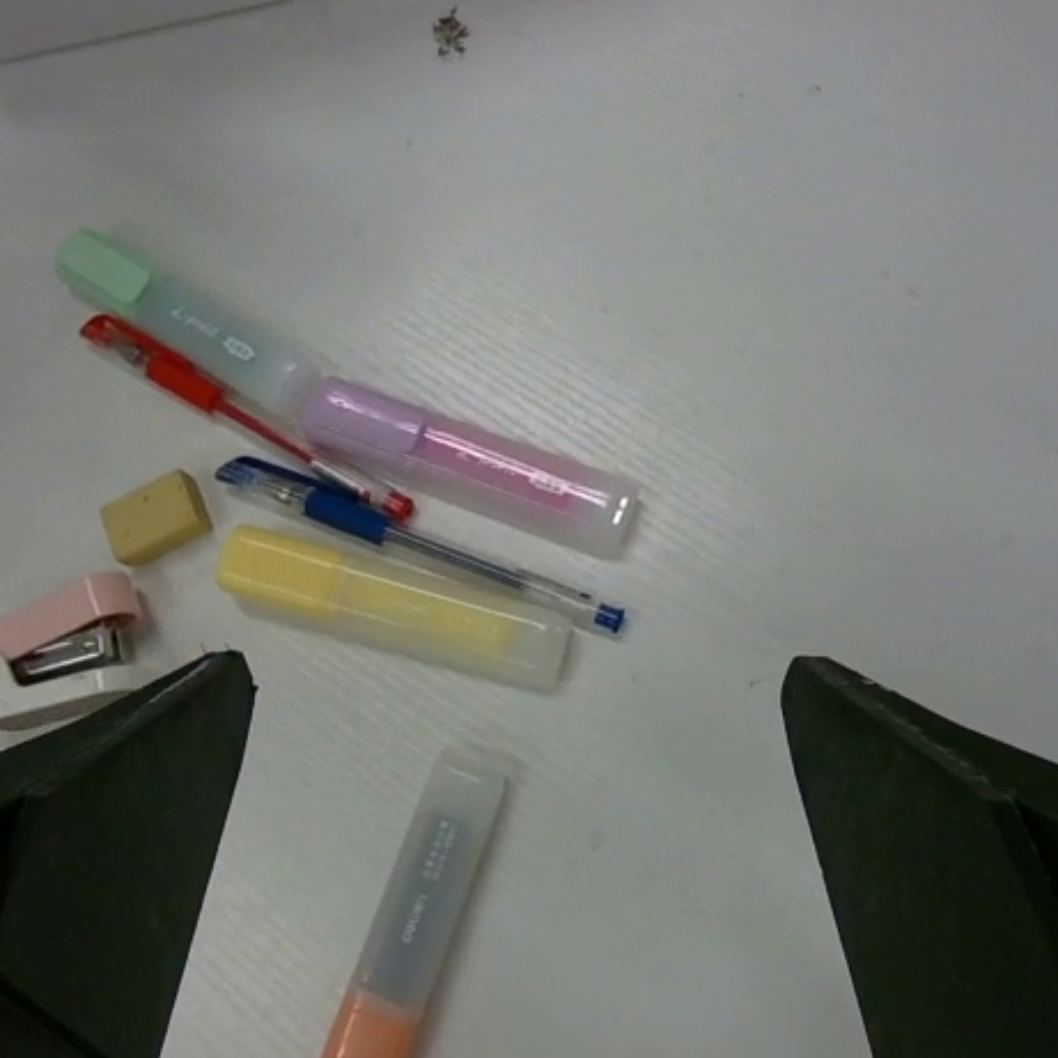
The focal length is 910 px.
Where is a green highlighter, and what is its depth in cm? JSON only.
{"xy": [180, 306], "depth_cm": 32.4}
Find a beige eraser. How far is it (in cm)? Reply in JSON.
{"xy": [154, 517], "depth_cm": 30.8}
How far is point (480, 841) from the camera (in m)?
0.274
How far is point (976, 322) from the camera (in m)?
0.292
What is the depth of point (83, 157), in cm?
36.2
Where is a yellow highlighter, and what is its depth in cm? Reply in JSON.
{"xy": [395, 604], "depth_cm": 28.7}
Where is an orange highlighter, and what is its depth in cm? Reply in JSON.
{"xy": [405, 942], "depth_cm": 26.8}
